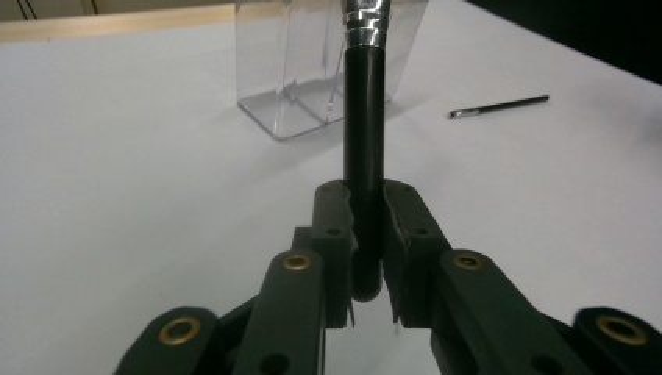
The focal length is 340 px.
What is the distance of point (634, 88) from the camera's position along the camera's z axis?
435 millimetres

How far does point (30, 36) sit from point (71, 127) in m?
0.182

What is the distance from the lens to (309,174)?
0.710 ft

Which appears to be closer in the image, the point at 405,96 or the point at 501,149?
the point at 501,149

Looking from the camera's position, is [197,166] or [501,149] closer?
[197,166]

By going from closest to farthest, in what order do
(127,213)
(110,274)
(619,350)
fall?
1. (619,350)
2. (110,274)
3. (127,213)

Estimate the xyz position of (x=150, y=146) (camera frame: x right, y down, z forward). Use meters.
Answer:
(-0.112, -0.026, 0.208)

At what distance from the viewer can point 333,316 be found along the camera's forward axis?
0.076 meters

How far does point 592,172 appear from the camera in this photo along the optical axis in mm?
281

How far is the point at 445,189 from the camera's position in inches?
9.07

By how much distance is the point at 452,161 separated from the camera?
0.255m

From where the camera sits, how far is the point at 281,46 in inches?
7.57

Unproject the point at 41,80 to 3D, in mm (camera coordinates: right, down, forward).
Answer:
(-200, -74, 232)

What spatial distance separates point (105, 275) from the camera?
0.487 ft

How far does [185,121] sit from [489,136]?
243mm

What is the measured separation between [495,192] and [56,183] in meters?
0.267

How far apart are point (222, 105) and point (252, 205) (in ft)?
0.325

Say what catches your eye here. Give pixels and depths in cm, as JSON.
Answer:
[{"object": "thick black brush handle", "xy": [364, 157], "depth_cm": 8.3}, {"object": "silver ferrule", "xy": [370, 19], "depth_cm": 8.0}]
